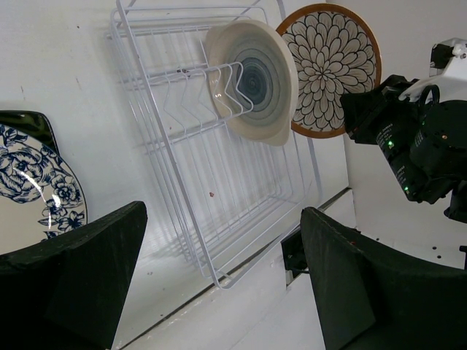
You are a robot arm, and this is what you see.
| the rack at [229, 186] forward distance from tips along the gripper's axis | 10.5in |
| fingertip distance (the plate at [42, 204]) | 11.0in |
